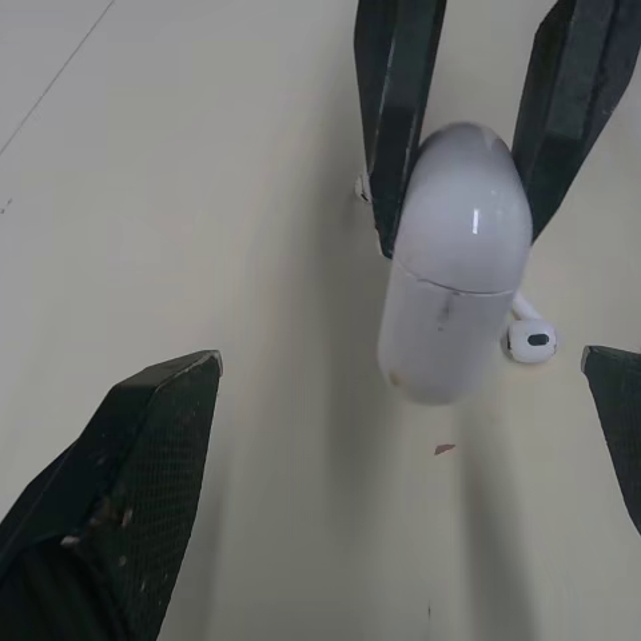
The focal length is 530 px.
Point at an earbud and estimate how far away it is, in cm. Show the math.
Position in the image: (530, 337)
Opposite edges: (507, 352), (541, 318)
Span in the image = √((541 - 507)² + (352 - 318)²) = 48 px
Actual span ≈ 1.7 cm
Depth = focal length · actual span / span in the image = 530 · 1.7 / 48 = 18.8 cm
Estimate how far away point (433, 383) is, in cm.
8.5
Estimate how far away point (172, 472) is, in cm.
7.4
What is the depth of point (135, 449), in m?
0.064
